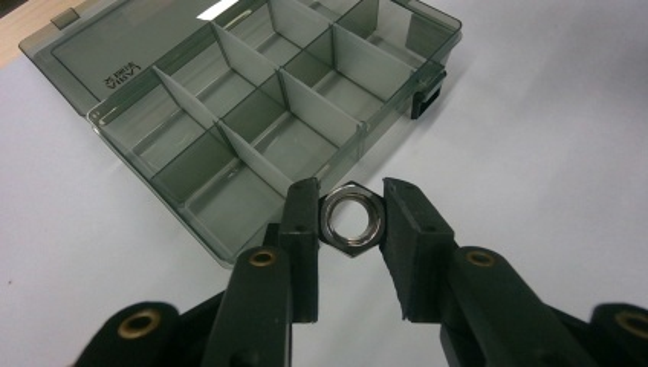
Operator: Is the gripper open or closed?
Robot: The gripper is closed on an object, with its fingers held apart by it.
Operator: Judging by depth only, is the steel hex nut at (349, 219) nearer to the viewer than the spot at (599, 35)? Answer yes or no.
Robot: Yes
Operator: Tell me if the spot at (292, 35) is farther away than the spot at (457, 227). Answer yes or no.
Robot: Yes
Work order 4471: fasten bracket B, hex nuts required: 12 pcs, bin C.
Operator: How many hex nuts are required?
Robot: 12 pcs
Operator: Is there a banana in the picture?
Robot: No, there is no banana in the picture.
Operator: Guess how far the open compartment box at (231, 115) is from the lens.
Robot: About 18.8 centimeters
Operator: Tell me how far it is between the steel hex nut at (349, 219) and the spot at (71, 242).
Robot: About 17.6 centimeters
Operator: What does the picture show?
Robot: A black gripper holds a metal hex nut in front of an open, empty plastic compartment box on a white surface.
